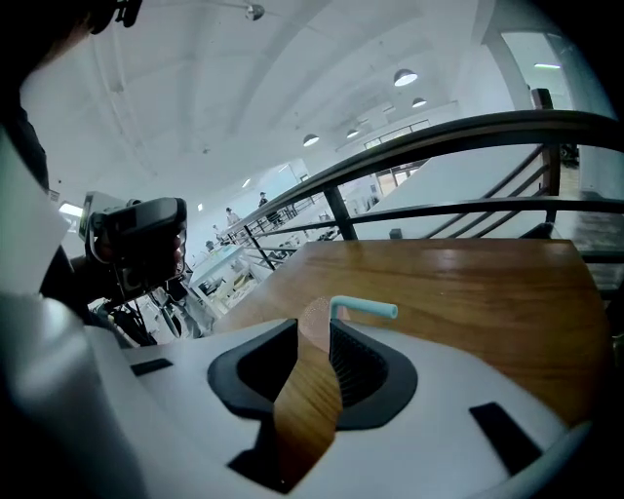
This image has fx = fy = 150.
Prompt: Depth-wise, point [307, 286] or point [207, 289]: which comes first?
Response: point [307, 286]

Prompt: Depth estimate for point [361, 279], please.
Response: about 39.1 cm

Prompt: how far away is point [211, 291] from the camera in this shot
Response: about 204.0 cm

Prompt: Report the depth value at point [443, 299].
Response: about 22.0 cm

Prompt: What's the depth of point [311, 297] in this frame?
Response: about 42.4 cm

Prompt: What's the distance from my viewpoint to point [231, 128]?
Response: about 319.8 cm

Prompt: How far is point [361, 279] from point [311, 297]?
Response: about 15.5 cm

